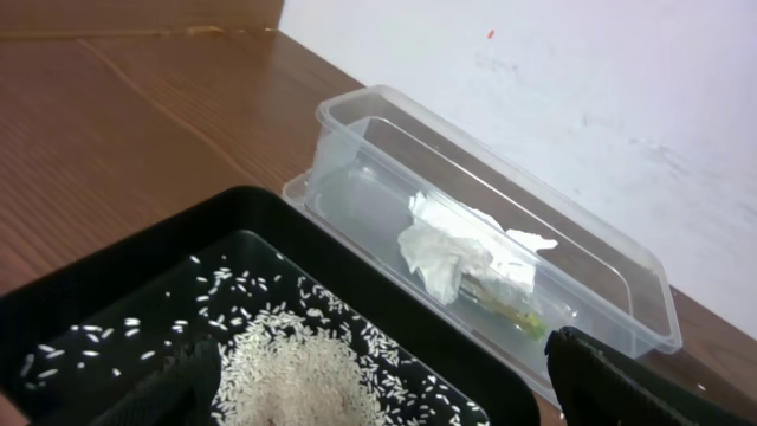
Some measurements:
Measure the gap from the fingertips to the black tray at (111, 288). Write numbers in words.
=> Twenty-two centimetres.
